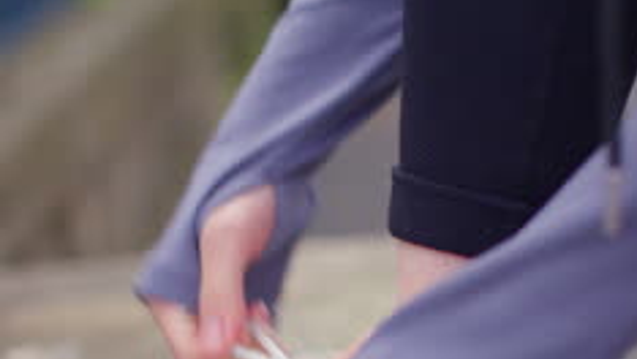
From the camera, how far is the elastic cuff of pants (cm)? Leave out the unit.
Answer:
111.7
